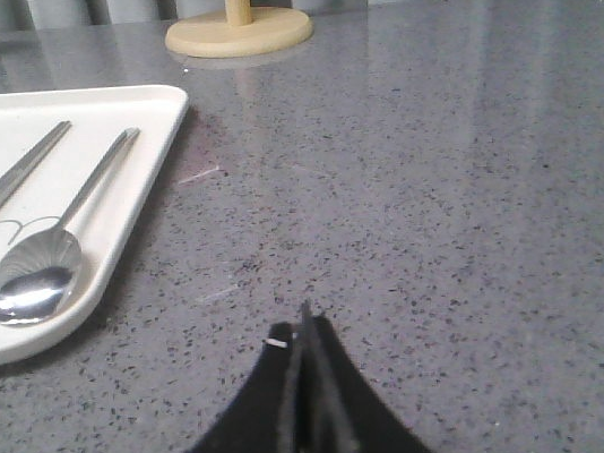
- What's farther from the viewpoint: the spot at pixel x=405, y=95 or the spoon at x=49, y=259? Reply in plain English.
- The spot at pixel x=405, y=95 is the more distant one.
- Let me know the depth of the spot at pixel x=234, y=181. Use cm. Roughly is fine. Reply in plain English.
- It's 31 cm away.
- what is distance of the spot at pixel x=326, y=40 to the camera
Use cm. Roughly is fine. Reply in plain English.
- I'd say 53 cm.
- Next: the spot at pixel x=410, y=99 or the spot at pixel x=54, y=169, which is closer to the camera? Reply in plain English.
- The spot at pixel x=54, y=169 is nearer.
- Where along the depth axis is the spot at pixel x=313, y=279, counting from the camera? Use cm. Roughly is fine. Reply in plain English.
- About 23 cm from the camera.
